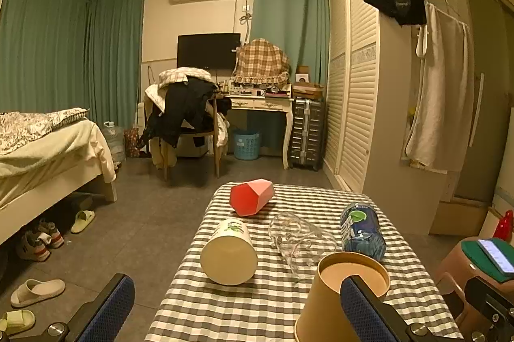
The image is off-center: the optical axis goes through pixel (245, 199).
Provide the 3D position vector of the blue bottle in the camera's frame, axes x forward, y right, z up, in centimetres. 33.0, 18.0, -3.6
